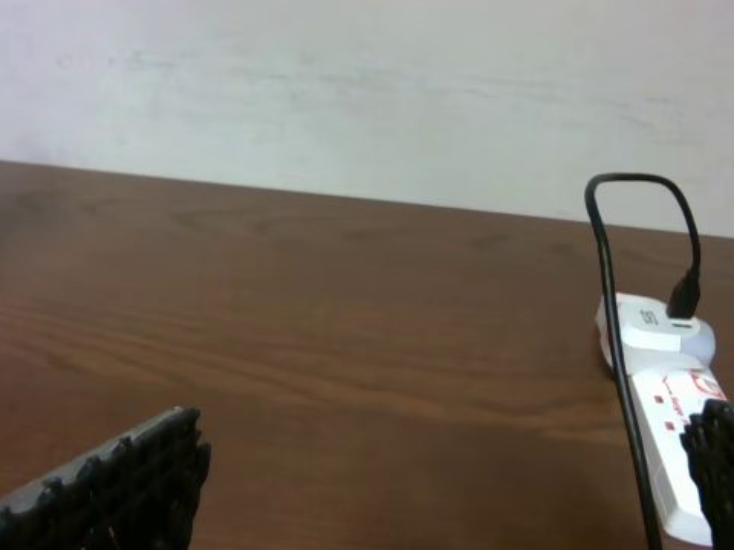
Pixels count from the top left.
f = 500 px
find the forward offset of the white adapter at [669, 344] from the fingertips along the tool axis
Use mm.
200
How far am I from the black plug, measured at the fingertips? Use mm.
288
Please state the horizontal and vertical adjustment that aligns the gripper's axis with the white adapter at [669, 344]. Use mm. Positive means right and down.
[+150, +103]
